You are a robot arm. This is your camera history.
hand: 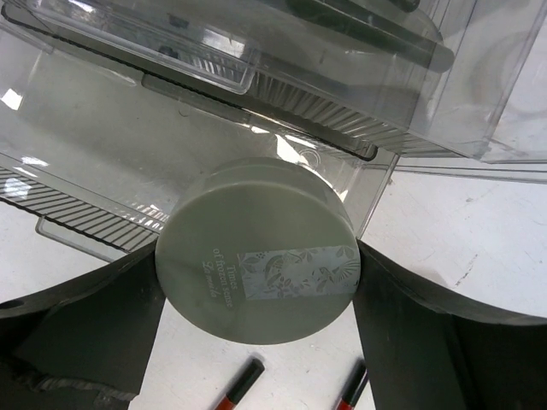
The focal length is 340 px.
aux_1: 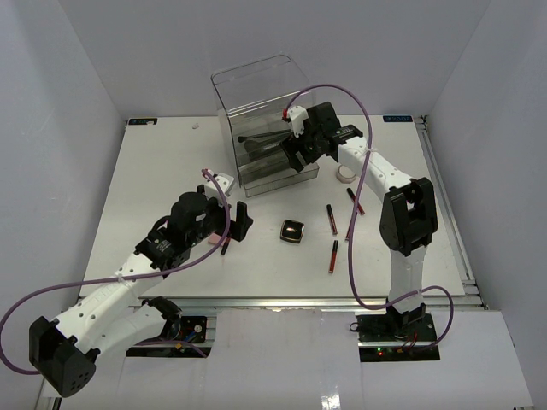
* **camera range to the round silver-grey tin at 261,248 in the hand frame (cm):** 11.6
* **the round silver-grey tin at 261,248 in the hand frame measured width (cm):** 7.3
